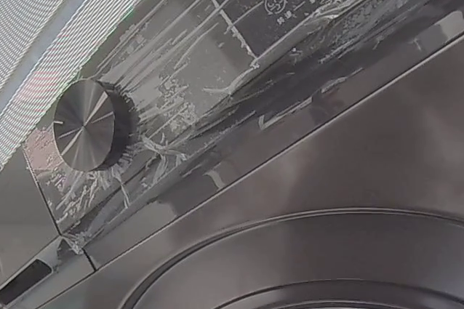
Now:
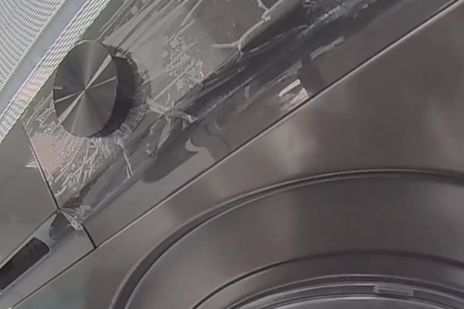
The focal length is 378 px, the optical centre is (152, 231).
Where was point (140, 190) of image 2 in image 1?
[138, 220]
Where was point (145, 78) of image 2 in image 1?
[141, 116]
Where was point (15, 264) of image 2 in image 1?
[19, 282]
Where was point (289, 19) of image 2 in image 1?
[277, 68]
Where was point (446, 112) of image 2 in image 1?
[426, 156]
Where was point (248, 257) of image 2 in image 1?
[240, 282]
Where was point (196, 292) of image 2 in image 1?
out of view
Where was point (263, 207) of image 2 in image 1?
[252, 239]
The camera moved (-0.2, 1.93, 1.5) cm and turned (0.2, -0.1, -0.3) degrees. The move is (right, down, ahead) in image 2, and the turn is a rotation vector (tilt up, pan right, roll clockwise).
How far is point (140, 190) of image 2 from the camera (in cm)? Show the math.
Match in image 1: (138, 220)
Lens distortion: small
Without the rotation = (138, 220) rotated by (-0.2, 0.1, 0.3) degrees = (139, 221)
Disparity in y = 221 - 190 = 31 px
Pixels from centre = 221 - 231 = -10 px
Depth = (focal length * move down - pixels from centre * move ahead) / disparity = (378 * 1.93 - (-10) * 1.5) / 31 = (729.54 - (-15)) / 31 = 744.54 / 31 = 24.0 cm
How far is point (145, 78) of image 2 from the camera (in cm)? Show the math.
Match in image 1: (141, 116)
Lens distortion: too large to triangulate
Depth by eye: about 20.5 cm
